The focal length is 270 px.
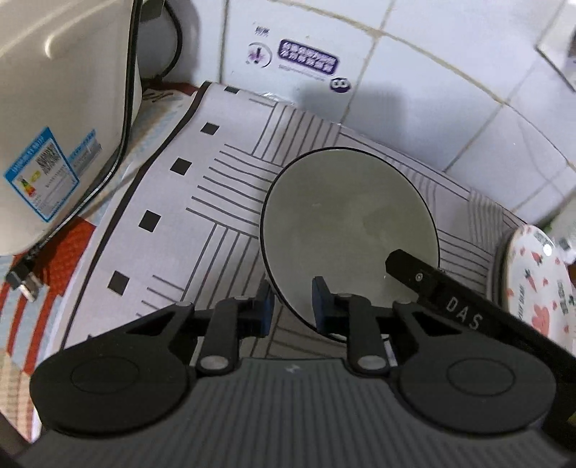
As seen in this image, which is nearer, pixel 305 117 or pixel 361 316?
pixel 361 316

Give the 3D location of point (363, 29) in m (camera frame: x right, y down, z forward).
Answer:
(0.066, -0.175, 0.189)

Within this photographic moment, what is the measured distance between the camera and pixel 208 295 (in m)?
0.183

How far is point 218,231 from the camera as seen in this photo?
0.674 feet

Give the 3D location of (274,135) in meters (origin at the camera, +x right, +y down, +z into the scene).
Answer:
(-0.016, -0.088, 0.257)

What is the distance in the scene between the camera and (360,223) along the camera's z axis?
166 millimetres

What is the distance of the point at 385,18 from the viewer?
0.567 feet

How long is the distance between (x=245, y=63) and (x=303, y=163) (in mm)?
172

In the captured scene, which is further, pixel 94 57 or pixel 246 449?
pixel 94 57

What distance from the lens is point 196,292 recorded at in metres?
0.182

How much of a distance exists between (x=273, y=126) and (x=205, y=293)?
0.570 feet

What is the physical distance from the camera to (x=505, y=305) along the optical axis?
0.555 feet

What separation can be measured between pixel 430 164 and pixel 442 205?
0.061 metres

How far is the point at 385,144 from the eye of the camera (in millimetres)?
294

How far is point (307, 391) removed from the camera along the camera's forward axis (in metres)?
0.052

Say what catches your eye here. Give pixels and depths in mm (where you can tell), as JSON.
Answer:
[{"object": "striped mat", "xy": [230, 187], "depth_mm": 223}, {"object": "white rice cooker", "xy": [53, 108]}, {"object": "pale green bowl", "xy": [345, 229], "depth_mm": 165}]

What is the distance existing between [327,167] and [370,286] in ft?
0.259

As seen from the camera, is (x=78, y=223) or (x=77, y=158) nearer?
(x=77, y=158)
